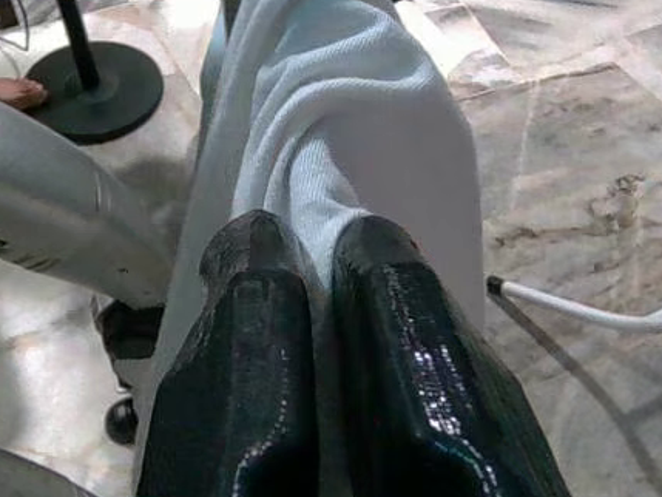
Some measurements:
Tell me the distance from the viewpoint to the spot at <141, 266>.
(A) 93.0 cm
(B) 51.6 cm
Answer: B
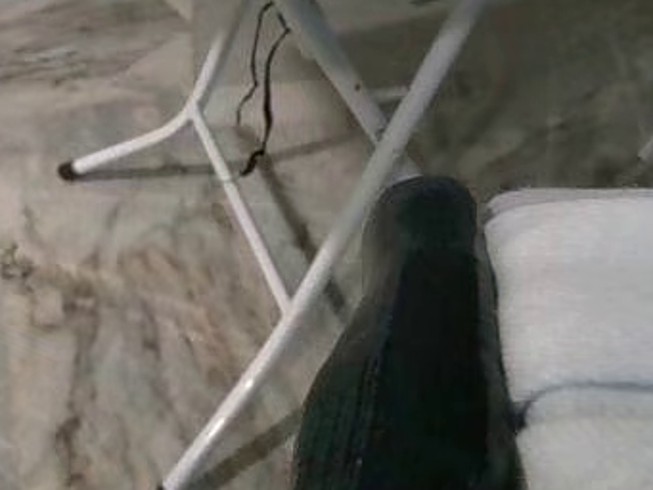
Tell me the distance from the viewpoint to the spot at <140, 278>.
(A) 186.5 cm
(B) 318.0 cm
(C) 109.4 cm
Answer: C
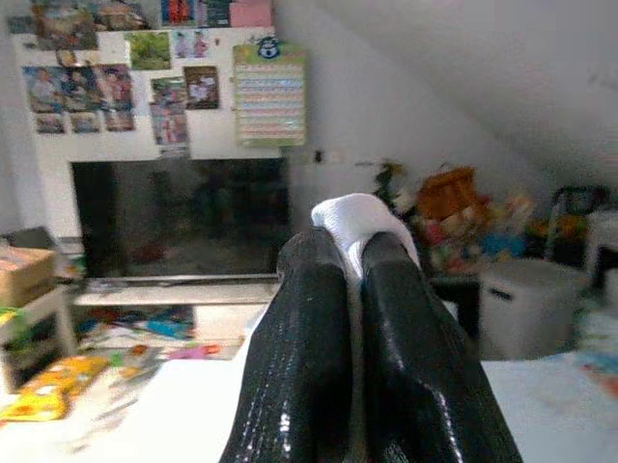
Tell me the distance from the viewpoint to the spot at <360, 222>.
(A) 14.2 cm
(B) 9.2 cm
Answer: B
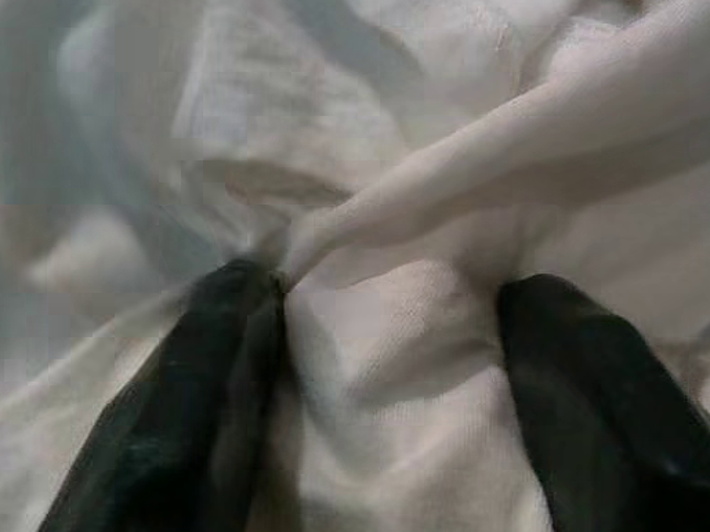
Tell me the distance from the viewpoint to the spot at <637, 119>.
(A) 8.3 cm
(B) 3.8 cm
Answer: A
